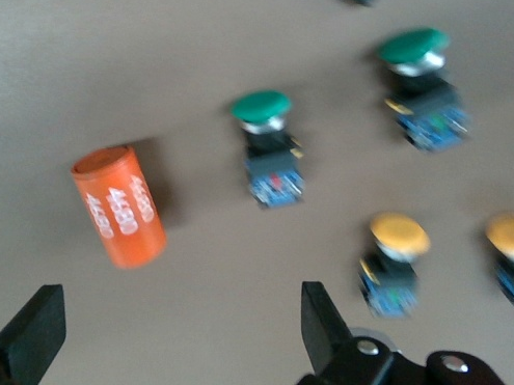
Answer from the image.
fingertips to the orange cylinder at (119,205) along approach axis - 4.4 in
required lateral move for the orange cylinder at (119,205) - left
